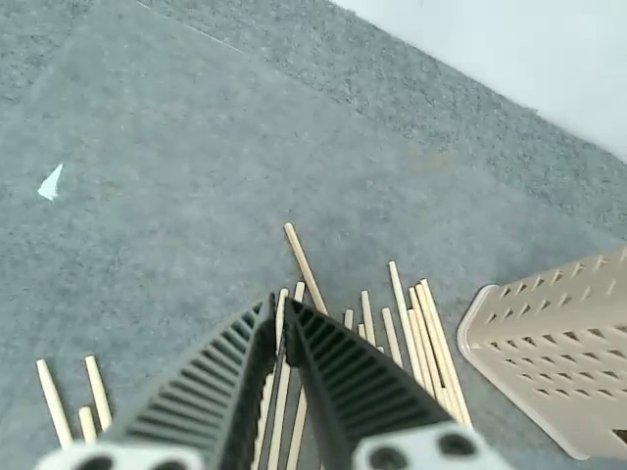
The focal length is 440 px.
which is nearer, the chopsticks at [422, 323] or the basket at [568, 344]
The basket

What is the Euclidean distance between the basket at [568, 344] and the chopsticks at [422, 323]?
9.9cm

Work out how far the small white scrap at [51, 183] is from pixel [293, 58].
21.7cm

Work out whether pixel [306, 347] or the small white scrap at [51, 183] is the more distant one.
The small white scrap at [51, 183]

